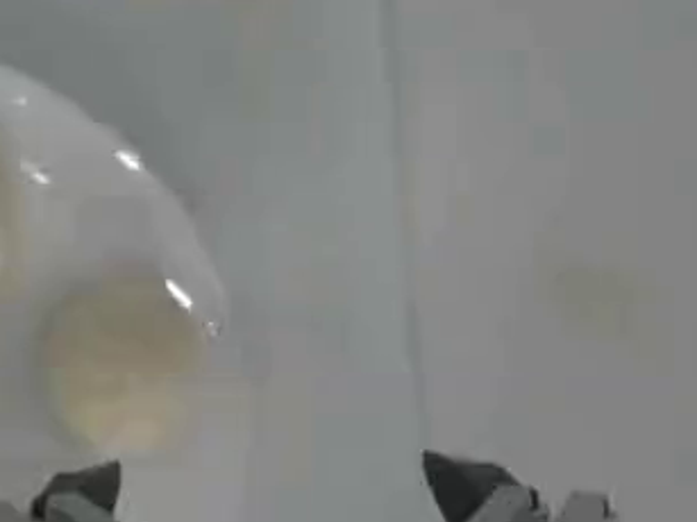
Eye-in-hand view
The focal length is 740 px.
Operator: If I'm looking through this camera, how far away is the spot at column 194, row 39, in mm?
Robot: 439 millimeters.
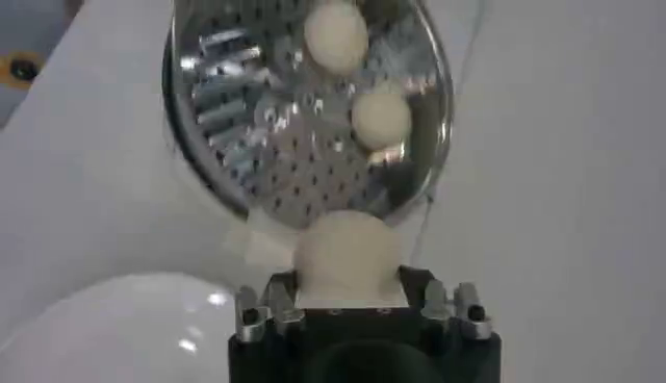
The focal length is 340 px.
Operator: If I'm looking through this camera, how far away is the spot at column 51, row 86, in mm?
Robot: 381 millimeters.
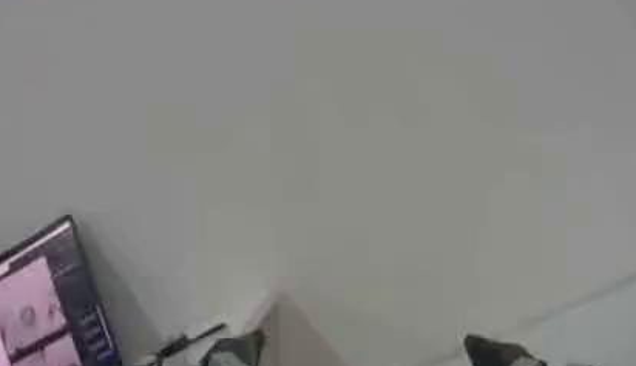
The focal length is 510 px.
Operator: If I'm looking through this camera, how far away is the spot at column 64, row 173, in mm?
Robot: 781 millimeters.
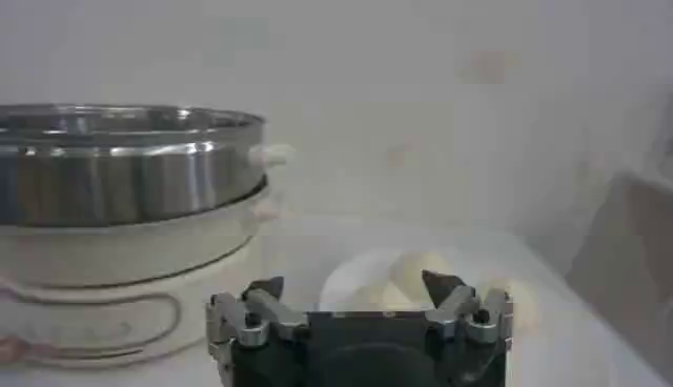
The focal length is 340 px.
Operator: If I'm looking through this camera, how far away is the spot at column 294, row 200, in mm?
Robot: 748 millimeters.
